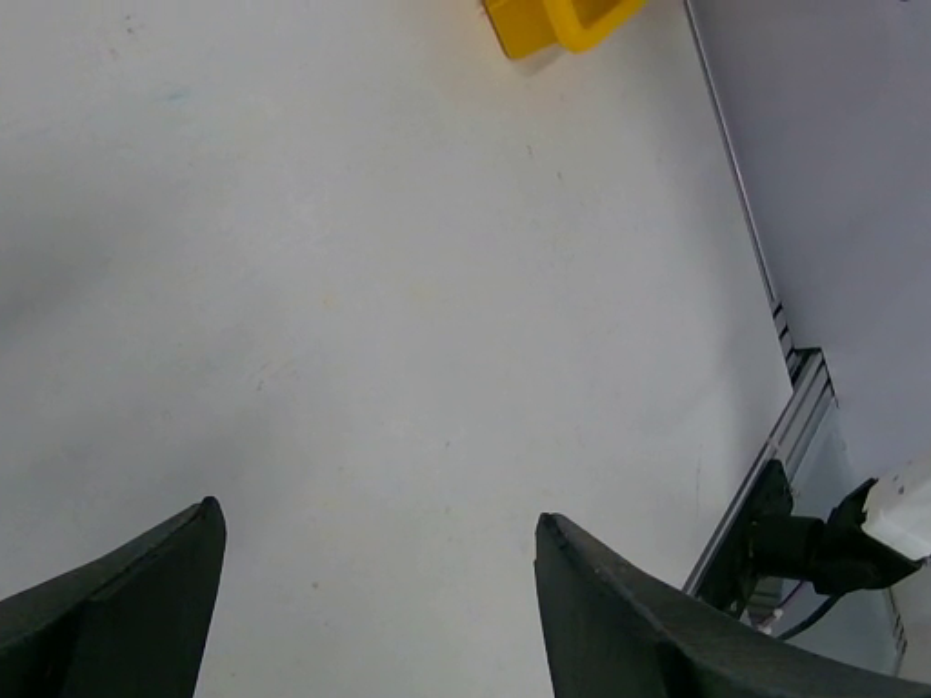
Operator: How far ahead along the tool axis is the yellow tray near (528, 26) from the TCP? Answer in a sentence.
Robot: The remaining forward travel before the fingers are even with the yellow tray near (528, 26) is 422 millimeters.
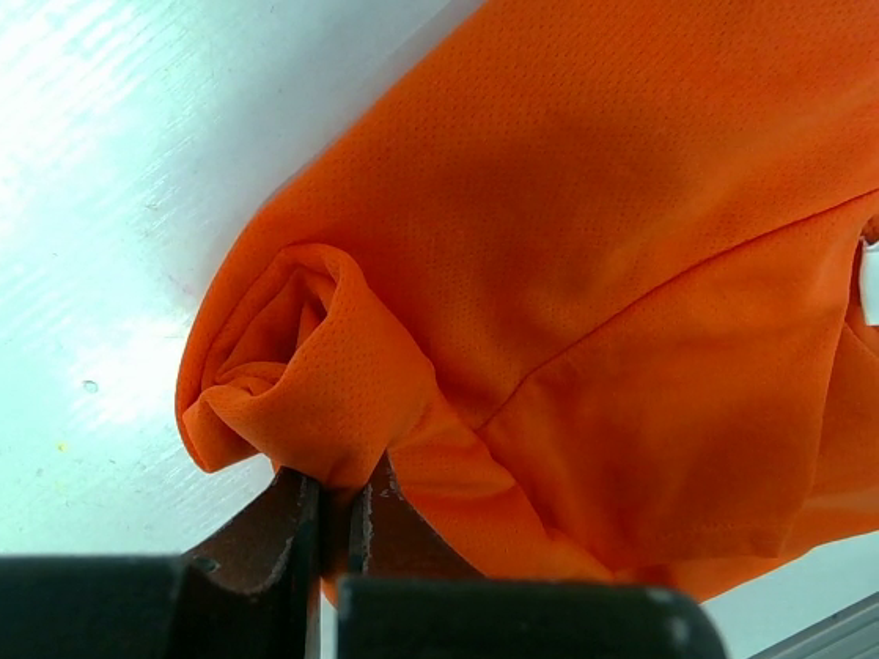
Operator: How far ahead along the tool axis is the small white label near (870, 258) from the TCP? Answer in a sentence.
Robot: The remaining forward travel before the fingers are even with the small white label near (870, 258) is 57 millimeters.
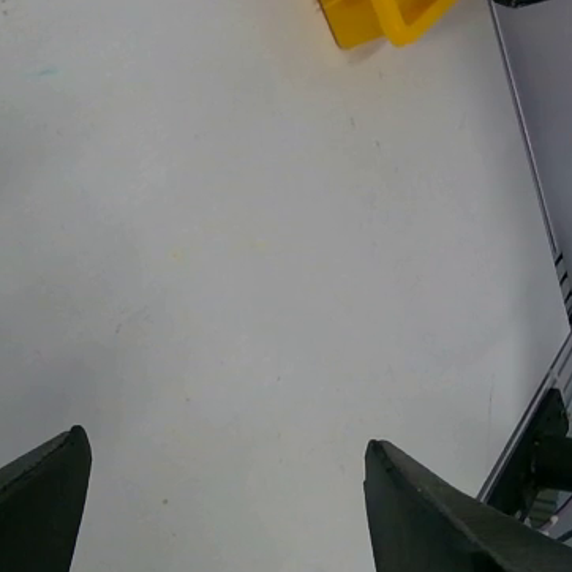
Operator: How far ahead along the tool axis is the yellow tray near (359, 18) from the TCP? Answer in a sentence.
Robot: The remaining forward travel before the fingers are even with the yellow tray near (359, 18) is 419 millimeters.
